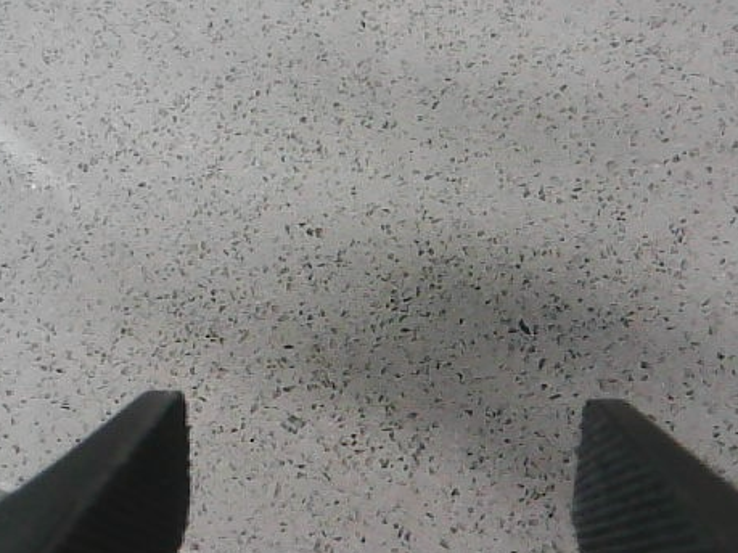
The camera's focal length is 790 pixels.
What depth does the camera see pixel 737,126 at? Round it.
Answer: 28 centimeters
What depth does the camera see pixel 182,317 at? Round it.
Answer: 29 centimeters
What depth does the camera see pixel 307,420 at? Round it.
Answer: 27 centimeters
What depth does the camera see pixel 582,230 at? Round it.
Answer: 28 centimeters
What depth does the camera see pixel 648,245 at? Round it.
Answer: 27 centimeters
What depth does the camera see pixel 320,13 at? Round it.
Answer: 33 centimeters
